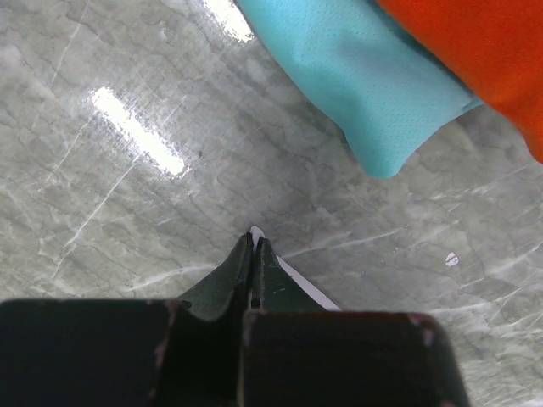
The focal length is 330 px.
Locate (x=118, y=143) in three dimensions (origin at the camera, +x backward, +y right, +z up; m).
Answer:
(-0.134, -0.062, 0.025)

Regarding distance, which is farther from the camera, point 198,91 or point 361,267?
point 361,267

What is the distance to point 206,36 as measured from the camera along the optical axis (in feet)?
0.40

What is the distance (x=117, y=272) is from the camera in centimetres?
15.7

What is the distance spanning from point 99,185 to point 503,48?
0.15 metres

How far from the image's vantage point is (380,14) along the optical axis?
0.10 m

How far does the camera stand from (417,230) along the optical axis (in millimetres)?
154

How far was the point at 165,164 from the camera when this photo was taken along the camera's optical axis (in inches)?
5.45

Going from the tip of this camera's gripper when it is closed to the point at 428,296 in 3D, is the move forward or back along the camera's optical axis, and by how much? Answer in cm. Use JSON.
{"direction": "forward", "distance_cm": 1.9}

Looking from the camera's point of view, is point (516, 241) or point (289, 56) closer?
point (289, 56)

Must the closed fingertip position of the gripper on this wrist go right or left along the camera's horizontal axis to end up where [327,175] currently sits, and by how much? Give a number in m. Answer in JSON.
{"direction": "right", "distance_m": 0.030}

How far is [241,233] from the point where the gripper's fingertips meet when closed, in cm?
0.9

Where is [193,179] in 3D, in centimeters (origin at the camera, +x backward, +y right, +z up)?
(-14.1, -3.3, 1.1)

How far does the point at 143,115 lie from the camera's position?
5.15 inches

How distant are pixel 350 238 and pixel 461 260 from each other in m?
0.06

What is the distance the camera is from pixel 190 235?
0.495 ft

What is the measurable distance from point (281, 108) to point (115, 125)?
2.61 inches

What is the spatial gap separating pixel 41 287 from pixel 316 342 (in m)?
0.17

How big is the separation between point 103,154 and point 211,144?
45 millimetres

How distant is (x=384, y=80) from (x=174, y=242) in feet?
0.36

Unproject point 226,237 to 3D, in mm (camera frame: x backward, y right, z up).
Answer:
(-152, -20, -15)

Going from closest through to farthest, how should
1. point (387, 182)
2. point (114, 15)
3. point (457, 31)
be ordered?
point (457, 31)
point (114, 15)
point (387, 182)

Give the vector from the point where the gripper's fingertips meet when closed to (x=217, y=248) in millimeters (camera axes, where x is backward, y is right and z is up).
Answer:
(-5, -18, -2)

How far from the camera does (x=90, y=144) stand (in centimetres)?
13.4

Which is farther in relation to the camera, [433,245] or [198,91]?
[433,245]

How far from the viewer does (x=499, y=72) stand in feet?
0.29

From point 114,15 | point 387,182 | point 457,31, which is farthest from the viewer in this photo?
point 387,182
